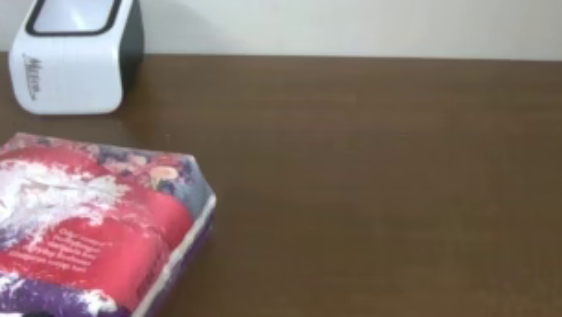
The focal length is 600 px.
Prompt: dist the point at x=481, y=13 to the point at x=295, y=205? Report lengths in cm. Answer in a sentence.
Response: In the real scene, the point at x=481, y=13 and the point at x=295, y=205 are separated by 31.6 centimeters, point to point.

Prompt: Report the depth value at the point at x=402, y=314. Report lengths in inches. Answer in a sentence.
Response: In this image, the depth of the point at x=402, y=314 is roughly 12.7 inches.

